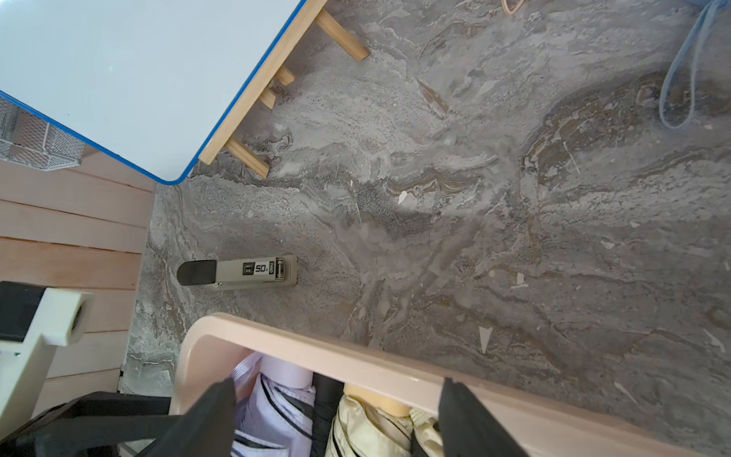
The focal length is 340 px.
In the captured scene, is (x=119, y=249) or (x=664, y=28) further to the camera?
(x=119, y=249)

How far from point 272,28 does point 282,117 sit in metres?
0.127

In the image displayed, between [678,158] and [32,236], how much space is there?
789mm

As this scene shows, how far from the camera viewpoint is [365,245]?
34.4cm

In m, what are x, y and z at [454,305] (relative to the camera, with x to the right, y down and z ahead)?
(0.073, 0.060, 0.291)

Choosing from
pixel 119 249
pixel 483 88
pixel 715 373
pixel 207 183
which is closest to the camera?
pixel 715 373

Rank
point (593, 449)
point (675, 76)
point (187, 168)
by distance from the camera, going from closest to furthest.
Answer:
point (593, 449), point (675, 76), point (187, 168)

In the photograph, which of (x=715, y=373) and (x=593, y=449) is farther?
(x=715, y=373)

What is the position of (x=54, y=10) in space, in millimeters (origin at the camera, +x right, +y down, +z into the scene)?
(-280, -184, 271)

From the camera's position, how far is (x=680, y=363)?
0.221 metres

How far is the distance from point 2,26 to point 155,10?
0.133 meters

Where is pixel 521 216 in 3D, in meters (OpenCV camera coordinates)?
(0.122, -0.010, 0.276)

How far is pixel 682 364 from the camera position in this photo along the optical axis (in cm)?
22.1

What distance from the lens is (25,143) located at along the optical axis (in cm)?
41.7

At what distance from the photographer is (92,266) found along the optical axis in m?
0.570

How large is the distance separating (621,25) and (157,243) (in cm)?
64.9

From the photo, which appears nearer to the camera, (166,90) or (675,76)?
(675,76)

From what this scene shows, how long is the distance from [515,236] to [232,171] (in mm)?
383

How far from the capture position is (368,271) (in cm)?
33.7

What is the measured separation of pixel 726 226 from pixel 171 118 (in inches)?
18.31

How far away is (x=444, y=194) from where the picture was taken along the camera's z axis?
0.310 meters

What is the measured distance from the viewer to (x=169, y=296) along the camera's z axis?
510 mm

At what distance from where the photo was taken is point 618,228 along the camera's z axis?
244mm
